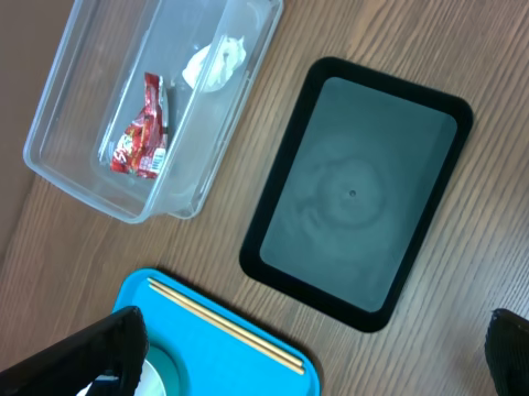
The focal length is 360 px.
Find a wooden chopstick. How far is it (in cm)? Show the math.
Location: (230, 328)
Opposite edges: (150, 282), (303, 368)
Apparent size = sqrt((303 - 150)^2 + (368 - 282)^2) = 176 px
Physical size ≈ 23.9 cm
Depth = focal length * physical size / apparent size = 360 * 23.9 / 176 = 48.9 cm
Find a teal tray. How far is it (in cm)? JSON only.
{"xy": [223, 367], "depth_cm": 47.1}
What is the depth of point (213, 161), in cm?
46.6
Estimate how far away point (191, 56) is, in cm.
47.6
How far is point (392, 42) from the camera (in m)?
0.419
